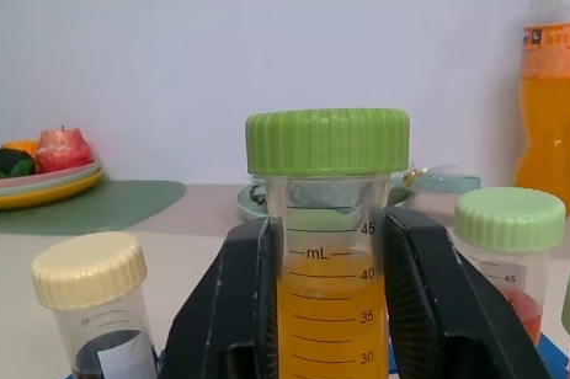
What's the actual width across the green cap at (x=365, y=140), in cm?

1.2

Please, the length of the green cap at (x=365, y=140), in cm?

3.3

